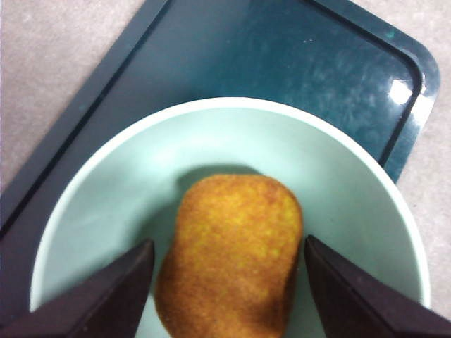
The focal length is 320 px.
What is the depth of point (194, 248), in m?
0.115
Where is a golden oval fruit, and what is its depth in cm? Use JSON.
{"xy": [229, 261], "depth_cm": 11.2}
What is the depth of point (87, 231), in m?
0.112
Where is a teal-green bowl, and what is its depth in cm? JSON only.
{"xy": [352, 183], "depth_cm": 12.0}
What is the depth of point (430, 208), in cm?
17.2
